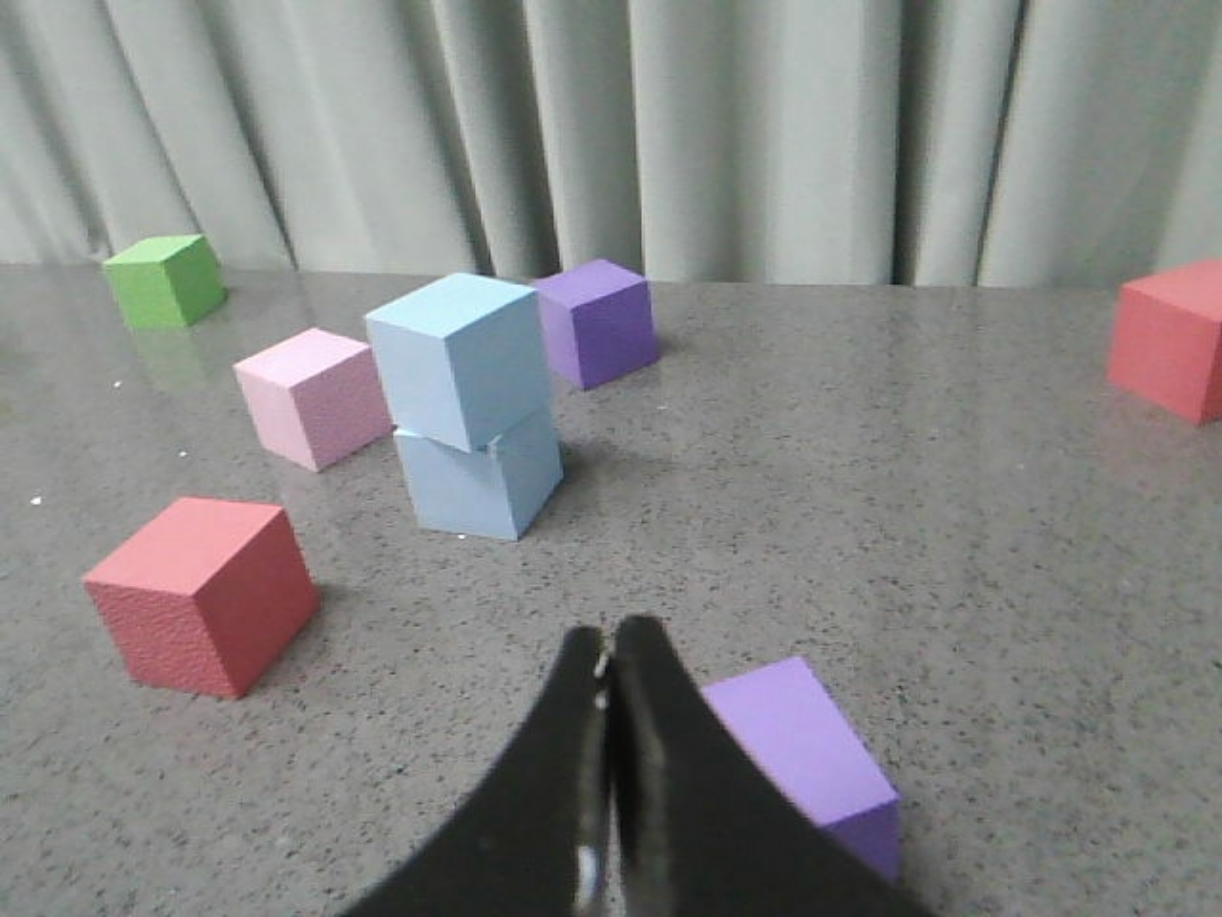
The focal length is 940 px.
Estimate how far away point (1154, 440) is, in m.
0.489
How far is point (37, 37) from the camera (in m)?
0.893
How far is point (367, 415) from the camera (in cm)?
59.1
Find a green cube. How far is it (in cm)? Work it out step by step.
Location: (163, 281)
Edges: (149, 239), (184, 324)
Span in pixels = sqrt((184 - 149)**2 + (324 - 239)**2) = 92 px
Real span ~ 8.2 cm
Distance = focal length * real span / span in pixels = 940 * 8.2 / 92 = 83.8 cm
